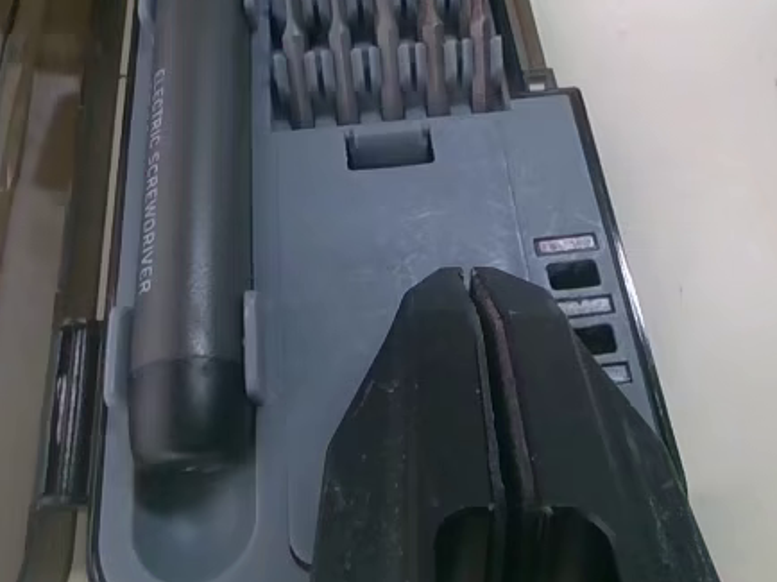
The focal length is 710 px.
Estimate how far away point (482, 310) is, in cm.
8.6
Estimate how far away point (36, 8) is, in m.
0.14
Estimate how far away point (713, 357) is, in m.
0.11
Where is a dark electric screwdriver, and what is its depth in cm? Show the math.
Location: (194, 163)
Edges: (153, 142), (248, 142)
Size in pixels = 248 - 153 = 95 px
Real size ~ 1.4 cm
Depth = focal length * real size / size in pixels = 710 * 1.4 / 95 = 10.5 cm
